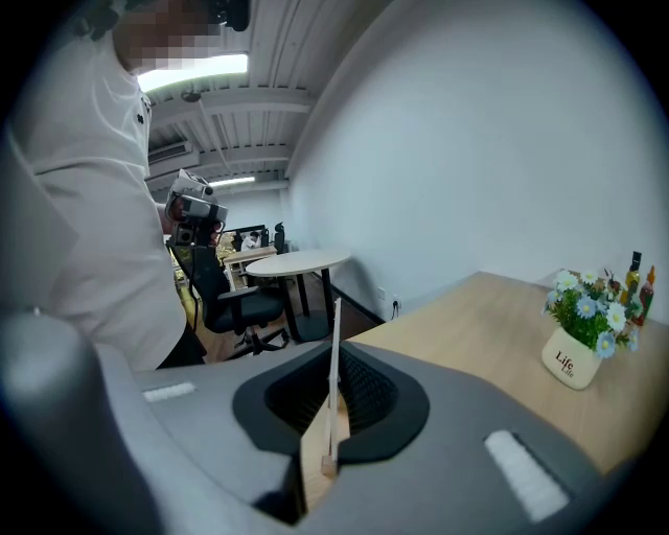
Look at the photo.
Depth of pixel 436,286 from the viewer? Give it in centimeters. 85 cm.
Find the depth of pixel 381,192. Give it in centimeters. 111 cm.
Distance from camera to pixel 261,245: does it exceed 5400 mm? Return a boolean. False
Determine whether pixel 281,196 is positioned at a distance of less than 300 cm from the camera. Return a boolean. False
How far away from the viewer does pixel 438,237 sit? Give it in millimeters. 784 mm.
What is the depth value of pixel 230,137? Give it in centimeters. 222 cm.
